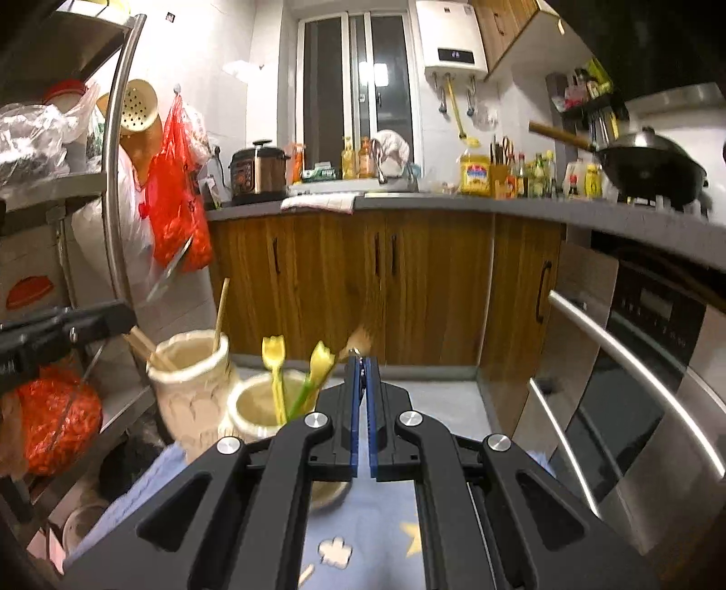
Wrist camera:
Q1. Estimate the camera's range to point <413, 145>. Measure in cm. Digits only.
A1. 148.5

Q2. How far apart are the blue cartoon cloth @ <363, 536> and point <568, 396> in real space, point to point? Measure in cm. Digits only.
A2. 46.9

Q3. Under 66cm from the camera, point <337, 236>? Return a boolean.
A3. false

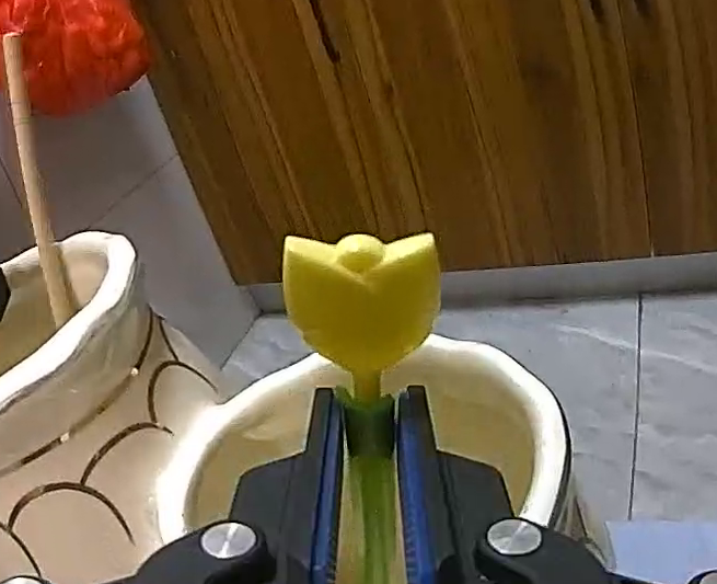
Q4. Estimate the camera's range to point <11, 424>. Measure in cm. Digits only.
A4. 11.3

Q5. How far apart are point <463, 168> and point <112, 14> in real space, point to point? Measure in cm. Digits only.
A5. 57.6

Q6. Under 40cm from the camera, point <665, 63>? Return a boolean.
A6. false

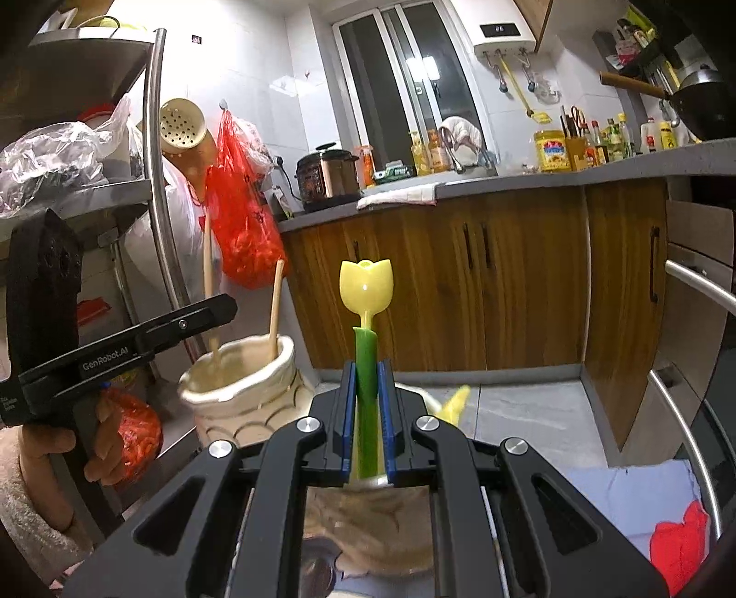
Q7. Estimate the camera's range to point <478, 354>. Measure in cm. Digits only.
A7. 100.5

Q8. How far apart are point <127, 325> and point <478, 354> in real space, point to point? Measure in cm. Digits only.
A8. 115.8

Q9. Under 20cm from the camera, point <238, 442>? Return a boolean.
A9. true

